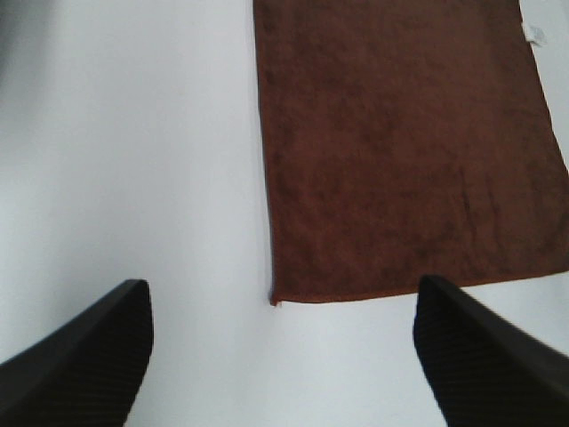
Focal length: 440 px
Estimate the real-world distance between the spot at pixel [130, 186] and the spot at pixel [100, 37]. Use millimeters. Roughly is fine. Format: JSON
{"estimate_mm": 108}
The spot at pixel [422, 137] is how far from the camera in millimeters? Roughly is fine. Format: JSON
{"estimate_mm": 394}
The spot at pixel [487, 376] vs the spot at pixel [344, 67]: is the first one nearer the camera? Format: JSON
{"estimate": true}
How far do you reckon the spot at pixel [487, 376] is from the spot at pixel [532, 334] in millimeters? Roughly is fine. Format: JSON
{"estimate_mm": 352}
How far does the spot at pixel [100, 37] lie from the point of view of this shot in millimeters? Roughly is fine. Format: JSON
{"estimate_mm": 302}
